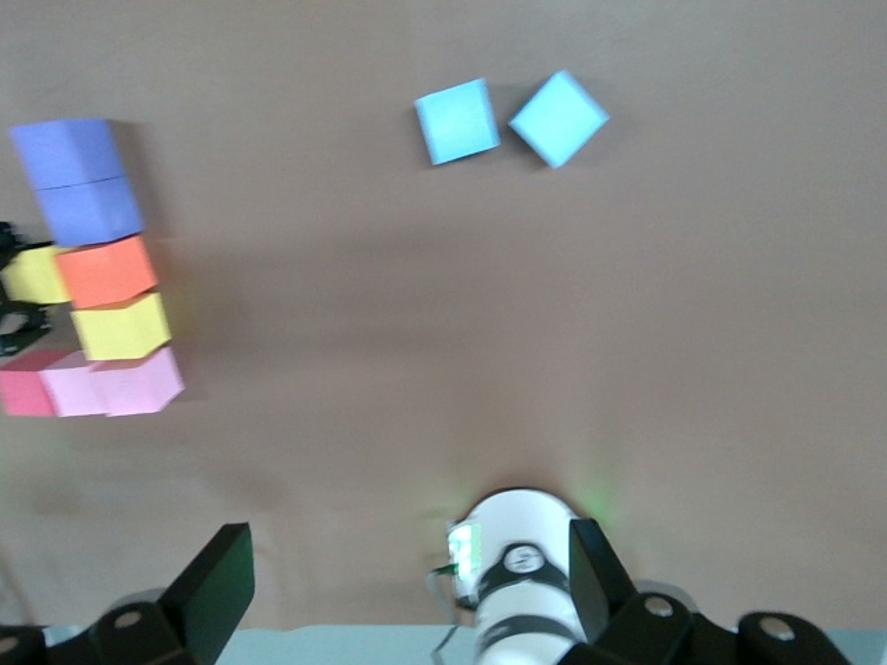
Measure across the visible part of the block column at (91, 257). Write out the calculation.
Actual size ≈ 32.1 cm
Edge pixels: (62, 119), (125, 413)
Apparent size = √((125 − 62)² + (413 − 119)²) = 301 px
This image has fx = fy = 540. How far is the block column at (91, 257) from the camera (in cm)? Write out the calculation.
Depth = focal length × actual size / apparent size = 540 × 32.1 / 301 = 57.6 cm
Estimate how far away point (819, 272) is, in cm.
57.1
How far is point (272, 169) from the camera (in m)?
0.57
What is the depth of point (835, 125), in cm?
51.5
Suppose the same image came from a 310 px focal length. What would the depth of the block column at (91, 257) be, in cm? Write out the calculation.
Depth = focal length × actual size / apparent size = 310 × 32.1 / 301 = 33.1 cm
